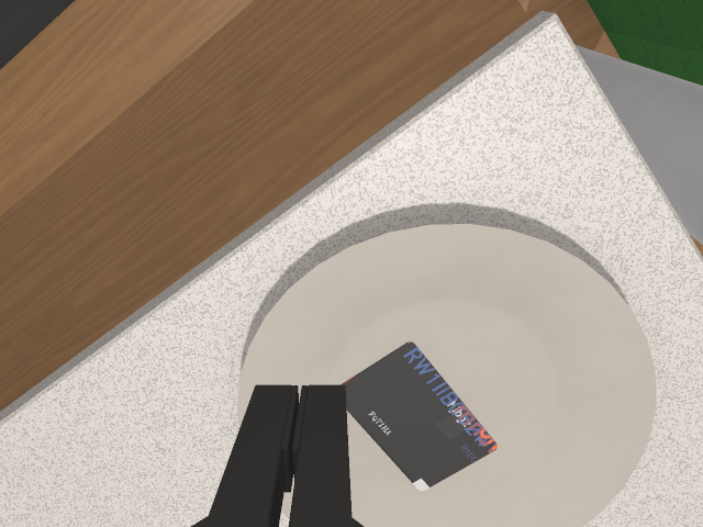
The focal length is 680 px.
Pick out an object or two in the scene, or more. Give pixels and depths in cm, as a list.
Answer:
- plate [498,357]: 35.9 cm
- card [416,417]: 37.4 cm

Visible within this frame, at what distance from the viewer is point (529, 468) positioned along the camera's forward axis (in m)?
0.384

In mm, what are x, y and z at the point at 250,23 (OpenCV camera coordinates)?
(-131, -314, 884)

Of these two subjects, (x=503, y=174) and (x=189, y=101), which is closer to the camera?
(x=503, y=174)

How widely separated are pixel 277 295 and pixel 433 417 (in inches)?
4.34

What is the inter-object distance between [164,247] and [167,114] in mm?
199

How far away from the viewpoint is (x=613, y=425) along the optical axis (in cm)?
36.2

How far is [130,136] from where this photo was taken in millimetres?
946

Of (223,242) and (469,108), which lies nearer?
(469,108)

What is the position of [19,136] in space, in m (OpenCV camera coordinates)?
(-0.467, -0.178, 0.949)

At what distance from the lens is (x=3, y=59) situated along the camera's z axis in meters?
0.883

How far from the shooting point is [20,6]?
2.439 ft

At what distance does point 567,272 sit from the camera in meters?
0.325

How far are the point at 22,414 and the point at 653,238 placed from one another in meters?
0.354

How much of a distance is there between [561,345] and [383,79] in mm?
631

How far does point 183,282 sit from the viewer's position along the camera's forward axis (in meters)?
0.362

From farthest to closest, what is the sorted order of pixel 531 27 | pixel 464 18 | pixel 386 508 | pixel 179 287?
pixel 464 18 → pixel 386 508 → pixel 179 287 → pixel 531 27

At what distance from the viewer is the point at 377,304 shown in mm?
345
